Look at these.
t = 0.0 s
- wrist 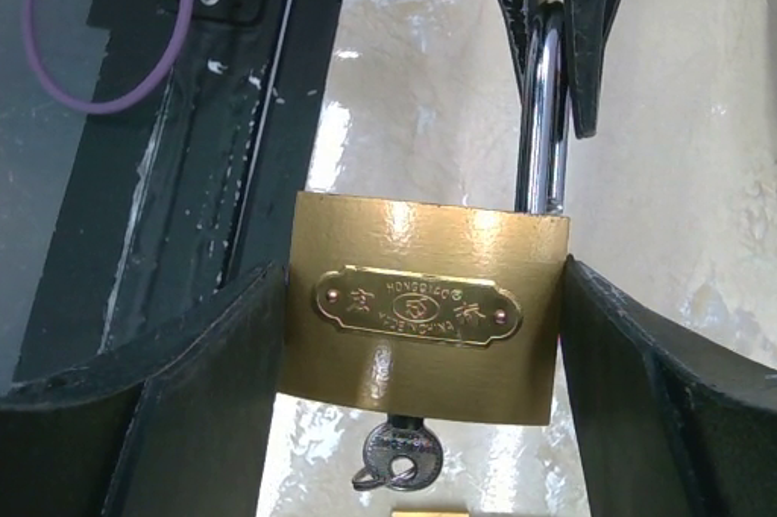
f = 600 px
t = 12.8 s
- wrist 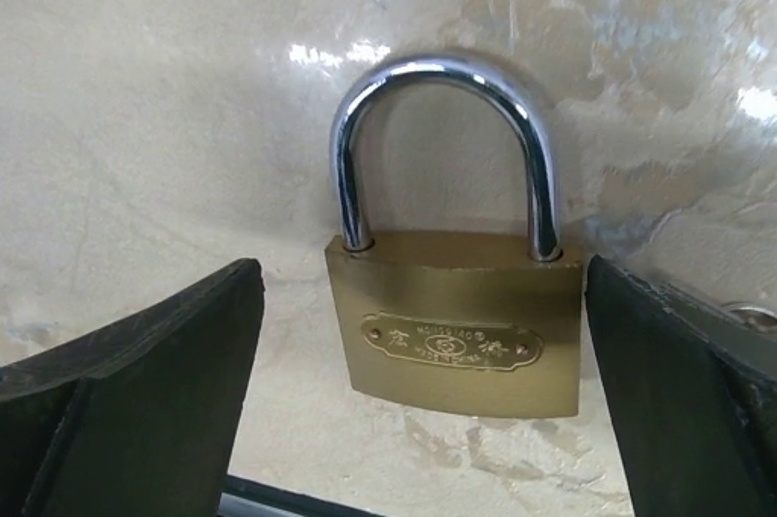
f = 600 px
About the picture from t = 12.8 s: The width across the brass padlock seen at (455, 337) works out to fifty-six millimetres.
